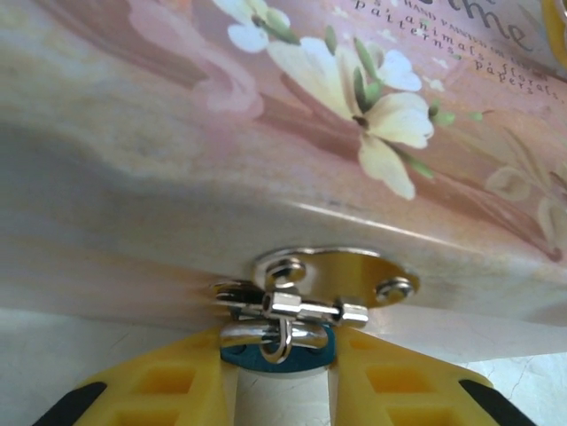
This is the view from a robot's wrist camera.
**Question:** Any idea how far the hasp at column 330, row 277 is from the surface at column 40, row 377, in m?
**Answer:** The hasp at column 330, row 277 and the surface at column 40, row 377 are 0.080 m apart.

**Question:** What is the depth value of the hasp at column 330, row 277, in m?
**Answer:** Relative to the camera, the hasp at column 330, row 277 sits at a depth of 0.059 m.

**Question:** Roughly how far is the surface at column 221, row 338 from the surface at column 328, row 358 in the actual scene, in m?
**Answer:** The straight-line distance between the surface at column 221, row 338 and the surface at column 328, row 358 is 0.025 m.

